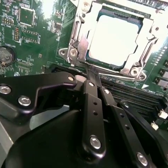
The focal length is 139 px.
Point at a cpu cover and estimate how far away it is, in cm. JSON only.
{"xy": [144, 52], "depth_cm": 14.0}
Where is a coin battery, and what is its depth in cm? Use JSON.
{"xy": [4, 55], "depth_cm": 16.2}
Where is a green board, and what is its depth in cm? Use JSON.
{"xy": [38, 52], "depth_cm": 16.1}
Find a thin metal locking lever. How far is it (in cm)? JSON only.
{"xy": [73, 33], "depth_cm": 14.0}
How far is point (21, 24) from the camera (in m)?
0.149
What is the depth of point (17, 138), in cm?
6.6
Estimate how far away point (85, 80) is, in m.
0.128
